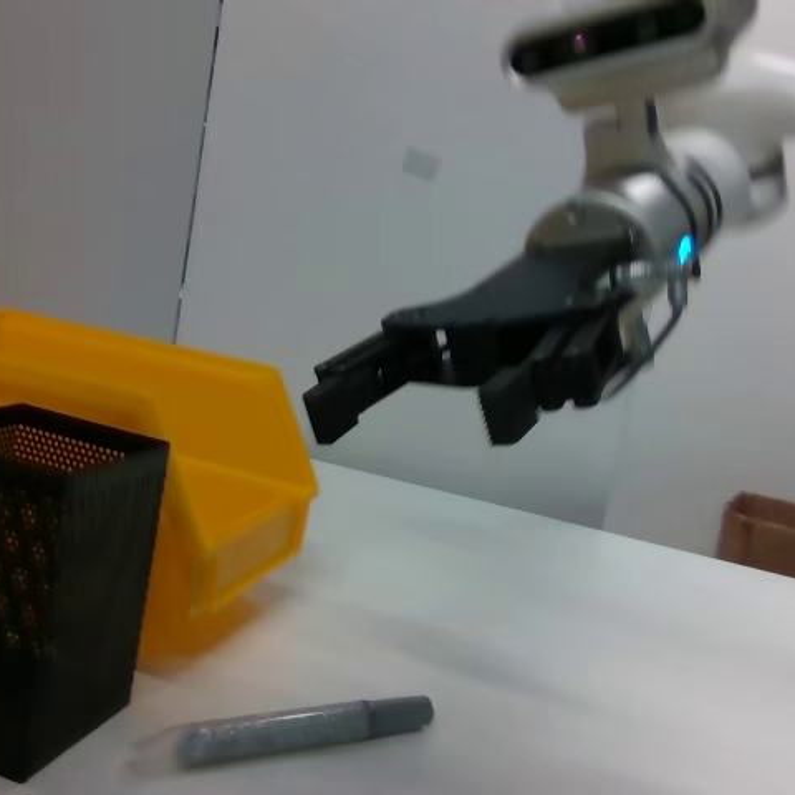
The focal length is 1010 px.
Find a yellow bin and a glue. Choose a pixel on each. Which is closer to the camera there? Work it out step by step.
Yellow bin: at (98, 381), depth ≈ 42.9 cm
Glue: at (287, 729), depth ≈ 38.8 cm
Depths: 38.8 < 42.9
Closer to the camera: glue
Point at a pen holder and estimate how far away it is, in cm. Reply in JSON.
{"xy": [15, 578], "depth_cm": 33.6}
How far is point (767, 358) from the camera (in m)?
2.581
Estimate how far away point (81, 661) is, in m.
0.363
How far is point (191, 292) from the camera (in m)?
0.950
